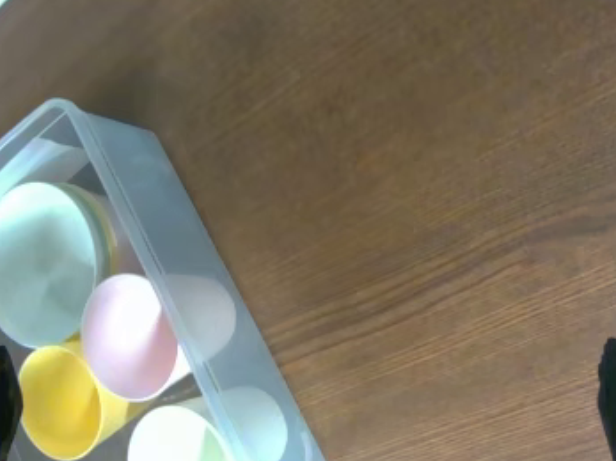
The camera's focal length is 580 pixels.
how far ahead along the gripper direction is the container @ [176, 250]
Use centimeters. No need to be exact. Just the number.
25

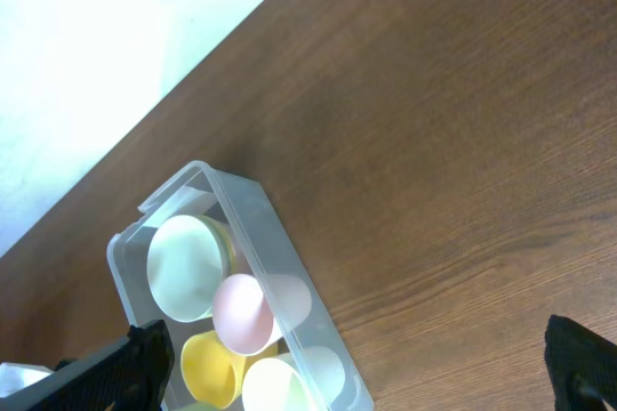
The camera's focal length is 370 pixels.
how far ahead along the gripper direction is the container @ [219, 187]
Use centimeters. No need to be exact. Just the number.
27

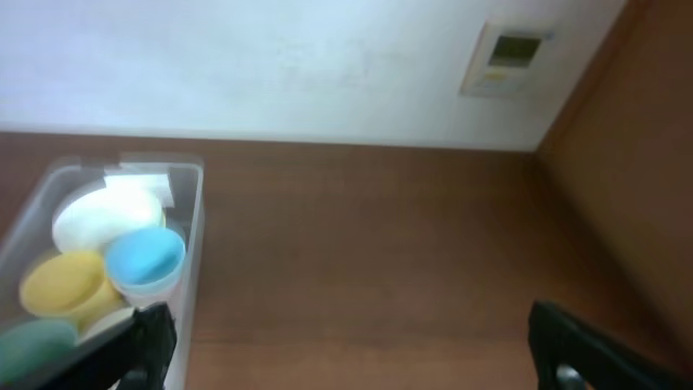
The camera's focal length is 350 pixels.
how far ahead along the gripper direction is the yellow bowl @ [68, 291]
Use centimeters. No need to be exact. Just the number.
22

